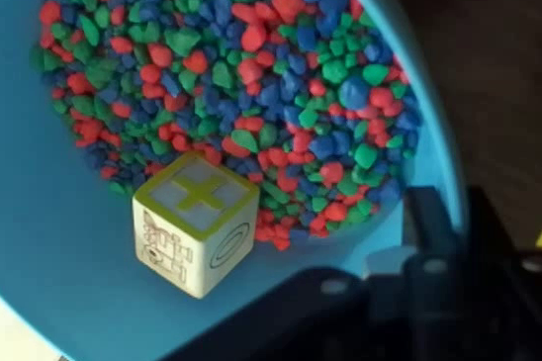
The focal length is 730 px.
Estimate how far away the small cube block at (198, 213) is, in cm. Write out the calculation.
Physical size ≈ 4.2 cm
Edge pixels: (157, 273), (227, 171)
Apparent size = √((227 − 157)² + (273 − 171)²) = 124 px
Depth = focal length × physical size / apparent size = 730 × 4.2 / 124 = 24.7 cm
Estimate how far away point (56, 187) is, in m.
0.255
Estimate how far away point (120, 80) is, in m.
0.250
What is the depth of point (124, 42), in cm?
24.0
